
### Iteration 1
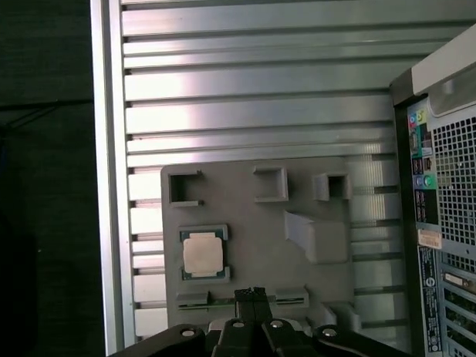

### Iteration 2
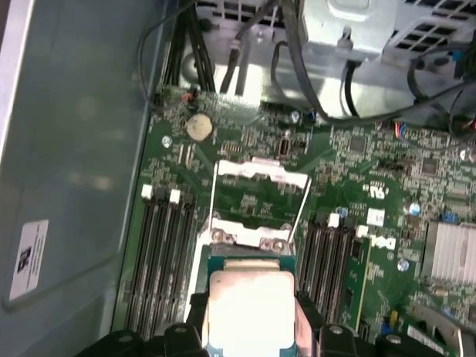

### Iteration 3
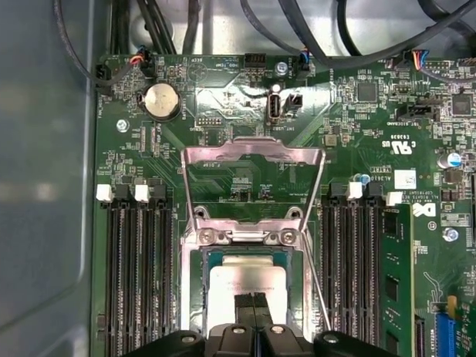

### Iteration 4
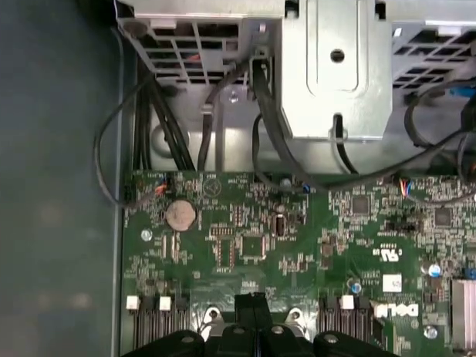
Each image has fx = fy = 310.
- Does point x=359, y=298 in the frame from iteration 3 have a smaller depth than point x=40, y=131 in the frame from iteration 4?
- no
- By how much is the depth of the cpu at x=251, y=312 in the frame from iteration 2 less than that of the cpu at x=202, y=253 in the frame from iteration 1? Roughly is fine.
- 19 cm
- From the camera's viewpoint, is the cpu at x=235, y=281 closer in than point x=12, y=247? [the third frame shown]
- no
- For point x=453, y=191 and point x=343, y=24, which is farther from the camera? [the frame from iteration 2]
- point x=453, y=191
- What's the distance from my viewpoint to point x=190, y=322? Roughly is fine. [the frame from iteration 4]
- 20 cm
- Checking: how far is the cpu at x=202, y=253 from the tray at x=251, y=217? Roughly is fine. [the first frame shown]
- 7 cm
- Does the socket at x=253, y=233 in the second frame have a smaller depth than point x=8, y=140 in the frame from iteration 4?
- no
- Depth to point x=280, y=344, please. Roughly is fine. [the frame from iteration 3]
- 10 cm
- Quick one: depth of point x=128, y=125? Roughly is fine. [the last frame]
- 22 cm
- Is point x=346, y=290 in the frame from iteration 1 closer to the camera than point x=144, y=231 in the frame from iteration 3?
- no
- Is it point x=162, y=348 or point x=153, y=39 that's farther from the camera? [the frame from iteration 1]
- point x=153, y=39
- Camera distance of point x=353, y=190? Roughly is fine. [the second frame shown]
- 24 cm
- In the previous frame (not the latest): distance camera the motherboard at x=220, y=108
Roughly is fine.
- 18 cm
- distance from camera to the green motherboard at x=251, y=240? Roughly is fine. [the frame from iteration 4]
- 21 cm
